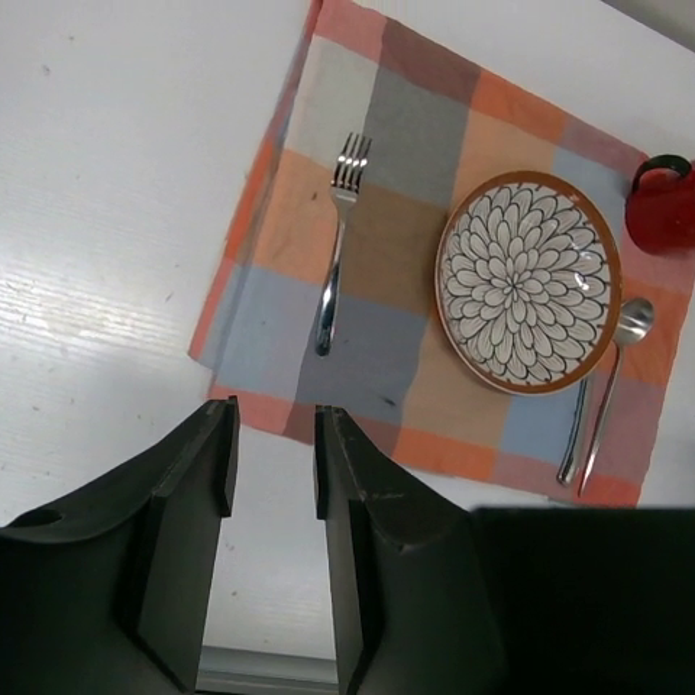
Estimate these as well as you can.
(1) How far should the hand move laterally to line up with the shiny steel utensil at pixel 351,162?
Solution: 5.1 cm right, more or less.
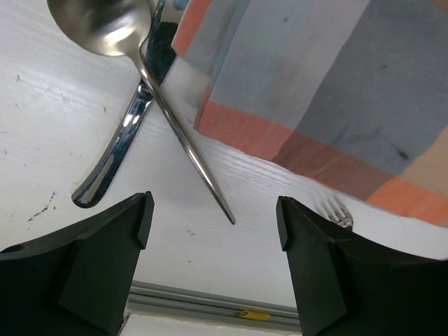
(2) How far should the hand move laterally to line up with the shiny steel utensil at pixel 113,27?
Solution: 5.7 cm left, more or less.
